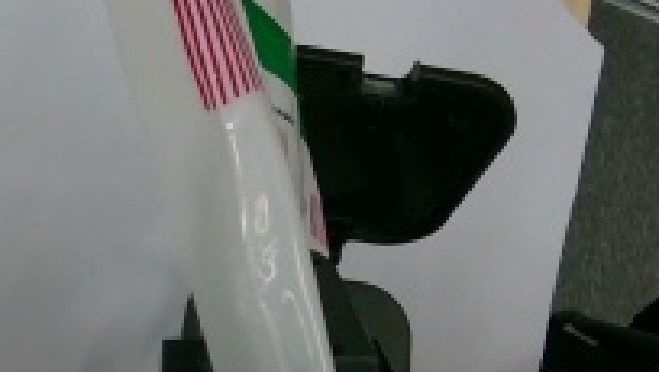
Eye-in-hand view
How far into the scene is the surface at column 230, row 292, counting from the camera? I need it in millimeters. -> 80 mm.
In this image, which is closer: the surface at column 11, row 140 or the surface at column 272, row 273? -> The surface at column 272, row 273.
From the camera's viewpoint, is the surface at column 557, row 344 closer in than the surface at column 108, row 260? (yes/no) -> No.
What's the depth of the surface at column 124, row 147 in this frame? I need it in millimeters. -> 322 mm.
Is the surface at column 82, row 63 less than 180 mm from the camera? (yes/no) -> No.
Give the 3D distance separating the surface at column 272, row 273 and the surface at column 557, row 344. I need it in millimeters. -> 329 mm.
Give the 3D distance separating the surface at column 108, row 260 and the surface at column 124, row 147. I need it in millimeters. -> 57 mm.
